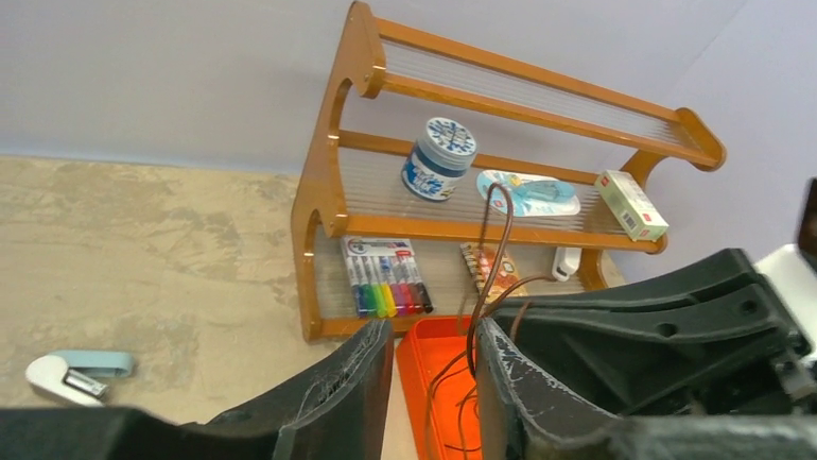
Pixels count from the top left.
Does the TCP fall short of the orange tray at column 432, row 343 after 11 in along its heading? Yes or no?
No
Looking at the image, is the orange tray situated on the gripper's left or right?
left
